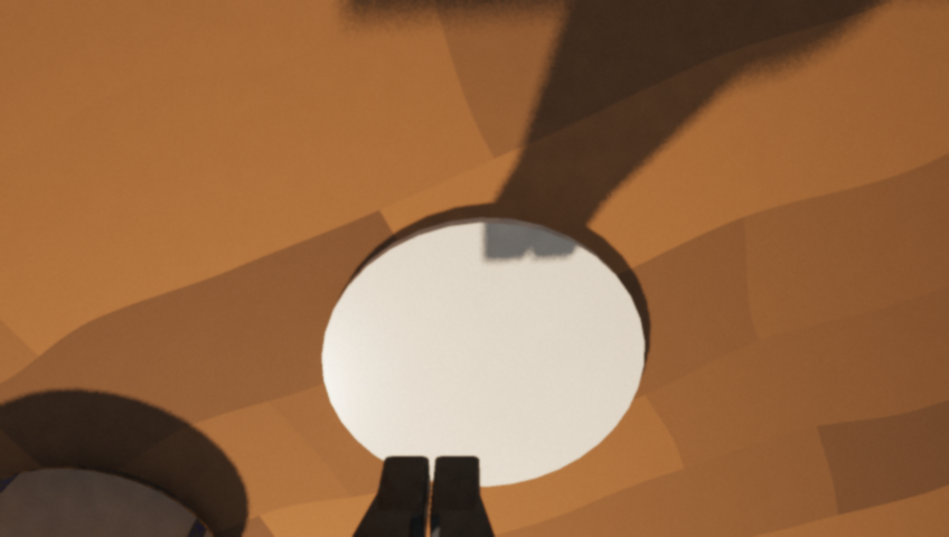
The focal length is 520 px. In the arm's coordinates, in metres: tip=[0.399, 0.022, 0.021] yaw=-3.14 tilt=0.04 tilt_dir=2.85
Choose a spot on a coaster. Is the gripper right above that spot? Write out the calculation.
Coaster: at (485, 348)
Spot straight below the gripper: (437, 367)
Gap right in the picture ≈ 0.014 m
Gap up in the picture ≈ 0.007 m
Picture right, in the arm's axes = (cos(yaw), sin(yaw)) = (cos(-3.14), sin(-3.14)) = (-1.000, -0.002)
Picture up, in the arm's axes = (-sin(yaw), cos(yaw)) = (0.002, -1.000)
Move = gap right · picture right + gap up · picture up = 0.014 · (-1.000, -0.002) + 0.007 · (0.002, -1.000) = (-0.014, -0.007) m
Goal = tip + move = (0.399, 0.022) + (-0.014, -0.007) = (0.385, 0.015) m
Distance to move = √((-0.014)² + (-0.007)²) = 0.016 m
Lined up (within 0.02 m)? 0.016 < 0.02, so yes
